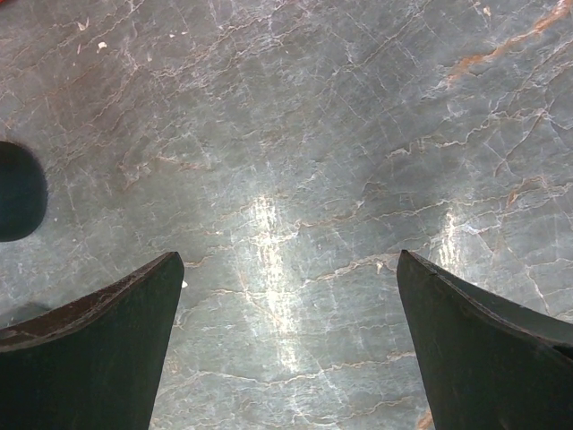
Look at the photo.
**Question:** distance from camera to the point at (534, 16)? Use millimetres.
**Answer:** Approximately 224 millimeters.

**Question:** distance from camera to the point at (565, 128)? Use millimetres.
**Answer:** Approximately 226 millimeters.

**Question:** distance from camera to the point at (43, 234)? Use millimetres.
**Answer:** Approximately 354 millimeters.

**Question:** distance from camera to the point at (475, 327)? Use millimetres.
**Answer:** Approximately 85 millimeters.

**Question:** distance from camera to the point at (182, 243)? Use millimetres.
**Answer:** Approximately 312 millimeters.

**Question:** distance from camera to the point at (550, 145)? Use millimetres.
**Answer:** Approximately 230 millimeters.

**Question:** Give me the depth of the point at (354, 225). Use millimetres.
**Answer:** Approximately 270 millimeters.

